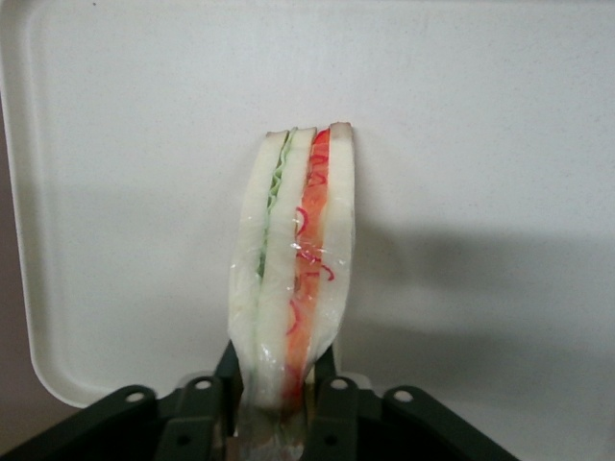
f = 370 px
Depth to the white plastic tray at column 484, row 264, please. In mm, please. 201
